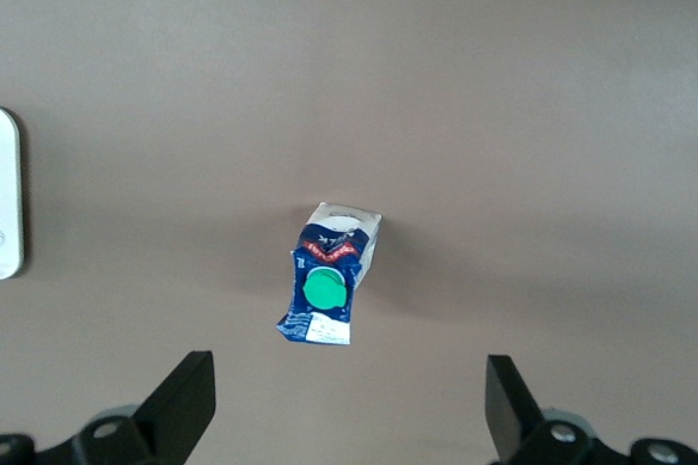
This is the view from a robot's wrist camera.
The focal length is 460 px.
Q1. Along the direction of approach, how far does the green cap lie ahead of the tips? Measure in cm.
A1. Looks like 20.7 cm.

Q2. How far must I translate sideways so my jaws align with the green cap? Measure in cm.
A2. Best guess: 3.5 cm to the left.

